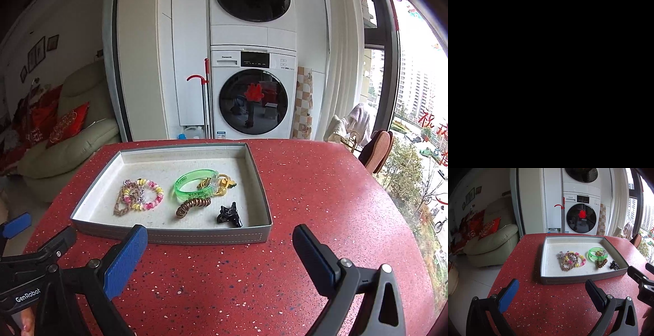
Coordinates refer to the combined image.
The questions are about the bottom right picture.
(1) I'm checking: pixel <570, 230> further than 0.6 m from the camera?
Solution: yes
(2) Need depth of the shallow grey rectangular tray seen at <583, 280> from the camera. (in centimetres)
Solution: approximately 18.5 cm
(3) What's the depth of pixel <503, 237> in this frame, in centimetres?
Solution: approximately 69.0 cm
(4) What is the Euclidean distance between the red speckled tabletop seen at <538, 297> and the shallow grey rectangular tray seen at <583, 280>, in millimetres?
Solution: approximately 120 mm
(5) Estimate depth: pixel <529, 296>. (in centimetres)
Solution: approximately 17.4 cm
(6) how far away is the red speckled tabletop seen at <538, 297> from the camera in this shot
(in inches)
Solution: approximately 6.8 in
